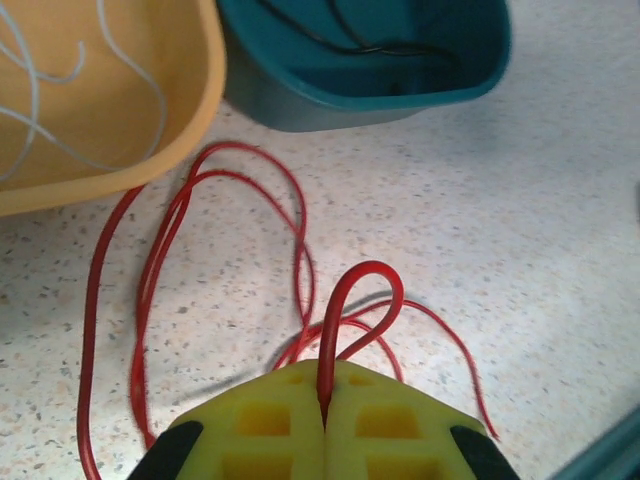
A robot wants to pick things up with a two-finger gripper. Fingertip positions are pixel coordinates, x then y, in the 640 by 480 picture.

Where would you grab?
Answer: [[318, 357], [387, 308]]

